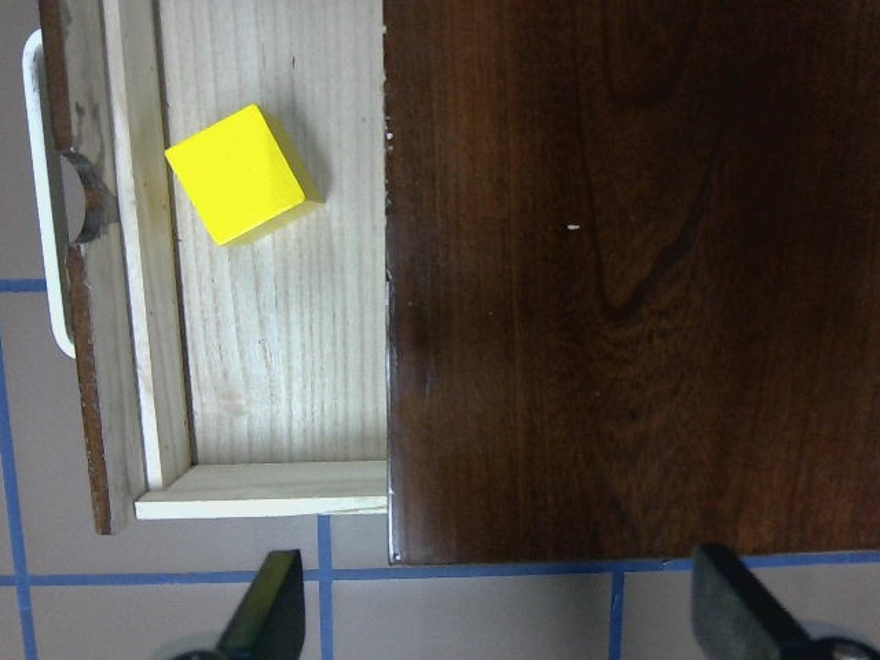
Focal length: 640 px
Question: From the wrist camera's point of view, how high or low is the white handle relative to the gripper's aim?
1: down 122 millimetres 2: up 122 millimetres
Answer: 2

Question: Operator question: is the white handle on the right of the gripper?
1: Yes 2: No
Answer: 2

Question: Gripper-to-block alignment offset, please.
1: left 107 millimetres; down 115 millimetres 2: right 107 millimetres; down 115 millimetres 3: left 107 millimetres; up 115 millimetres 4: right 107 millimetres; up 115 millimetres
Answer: 3

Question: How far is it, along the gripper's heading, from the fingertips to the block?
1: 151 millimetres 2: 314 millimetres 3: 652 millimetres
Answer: 1

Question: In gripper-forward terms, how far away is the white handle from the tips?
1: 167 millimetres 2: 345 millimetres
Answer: 1

